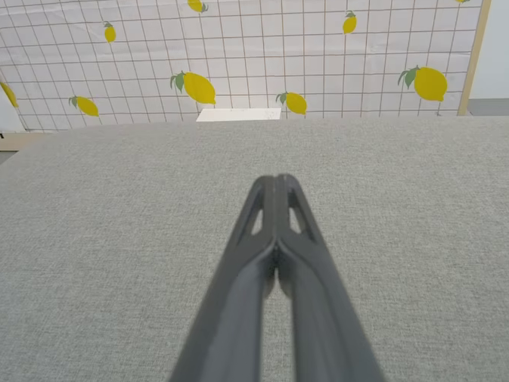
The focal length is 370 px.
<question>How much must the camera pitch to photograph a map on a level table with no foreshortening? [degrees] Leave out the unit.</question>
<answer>51</answer>
